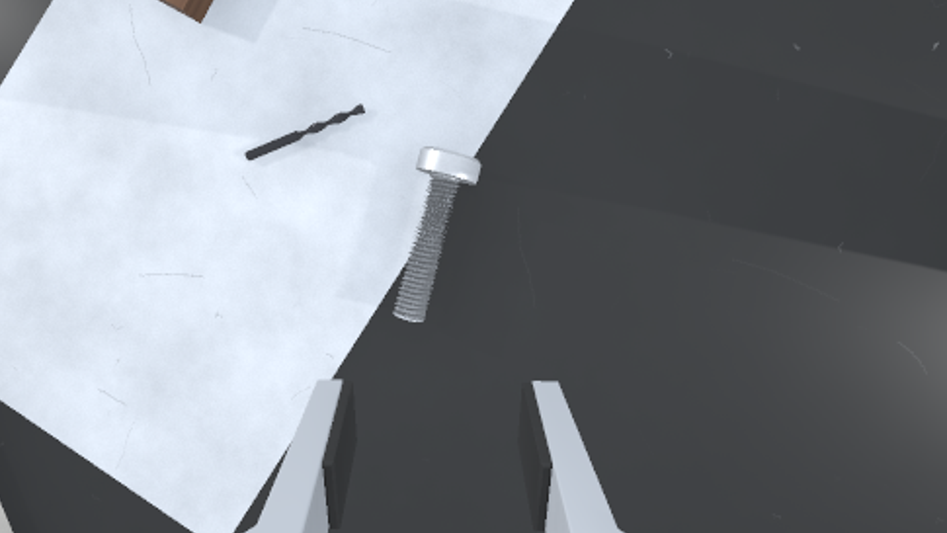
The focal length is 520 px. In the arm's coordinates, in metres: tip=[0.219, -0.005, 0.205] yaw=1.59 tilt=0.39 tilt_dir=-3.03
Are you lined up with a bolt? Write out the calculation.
Bolt: pixel (432, 225)
Where the gripper would land: (449, 300)
Offset right in the picture ~ -0.008 m
Offset up in the picture ~ 0.039 m
Picture right, in the arm's axes = (cos(yaw), sin(yaw)) = (cos(1.59), sin(1.59)) = (-0.019, 1.000)
Picture up, in the arm's axes = (-sin(yaw), cos(yaw)) = (-1.000, -0.019)
Move = offset right * picture right + offset up * picture up = -0.008 * (-0.019, 1.000) + 0.039 * (-1.000, -0.019) = (-0.039, -0.009) m
Target = tip + move = (0.219, -0.005) + (-0.039, -0.009) = (0.180, -0.014) m
Distance to move = sqrt((-0.039)**2 + (-0.009)**2) = 0.040 m
Lined up (within 0.02 m)? 0.040 >= 0.02, so no
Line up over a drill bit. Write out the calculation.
Drill bit: pixel (301, 133)
Where the gripper would land: (449, 300)
Offset right in the picture ~ -0.076 m
Offset up in the picture ~ 0.084 m
Picture right, in the arm's axes = (cos(yaw), sin(yaw)) = (cos(1.59), sin(1.59)) = (-0.019, 1.000)
Picture up, in the arm's axes = (-sin(yaw), cos(yaw)) = (-1.000, -0.019)
Move = offset right * picture right + offset up * picture up = -0.076 * (-0.019, 1.000) + 0.084 * (-1.000, -0.019) = (-0.083, -0.078) m
Target = tip + move = (0.219, -0.005) + (-0.083, -0.078) = (0.136, -0.083) m
Distance to move = sqrt((-0.083)**2 + (-0.078)**2) = 0.114 m
Already lined up (within 0.02 m)? 0.114 >= 0.02, so no
